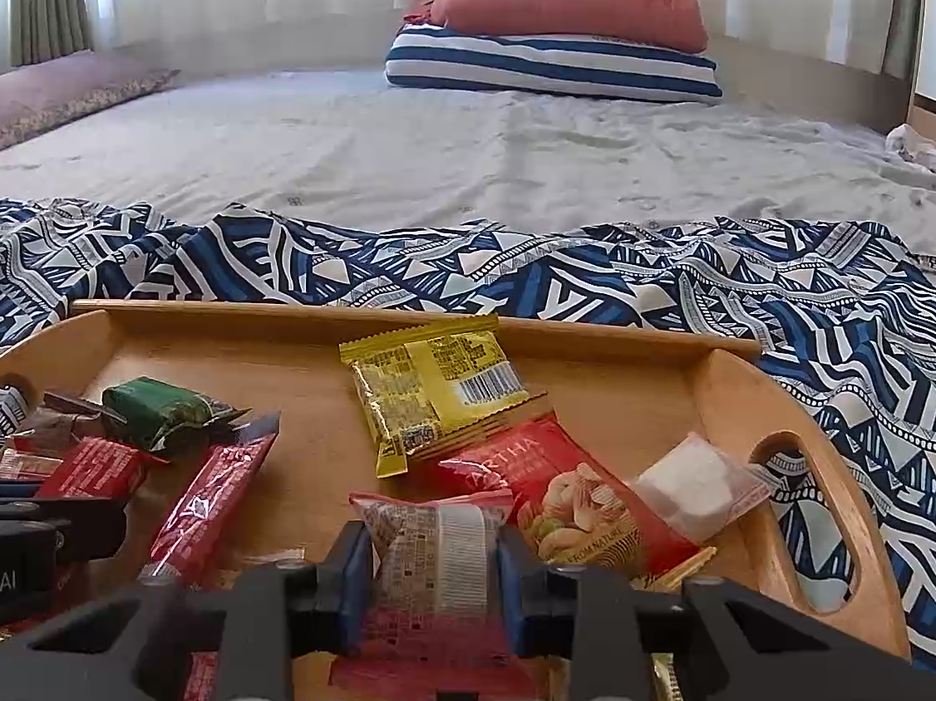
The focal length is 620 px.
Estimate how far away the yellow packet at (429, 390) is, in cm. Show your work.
Real span ~ 6.4 cm
Endpoints: (365, 411), (512, 365)
Apparent span = sqrt((512 - 365)**2 + (411 - 365)**2) = 154 px
Depth = focal length * real span / apparent span = 620 * 6.4 / 154 = 25.8 cm
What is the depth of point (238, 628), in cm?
7.3
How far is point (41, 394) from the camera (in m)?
0.254
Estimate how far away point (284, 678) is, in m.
0.063
